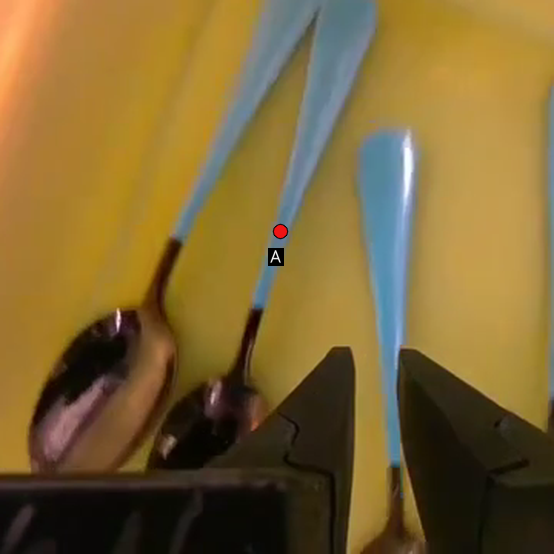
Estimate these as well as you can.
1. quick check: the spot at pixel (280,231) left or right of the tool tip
My answer: left.
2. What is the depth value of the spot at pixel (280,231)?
About 14.8 cm.
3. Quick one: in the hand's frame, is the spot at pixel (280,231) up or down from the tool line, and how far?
Should be 1.9 cm up.
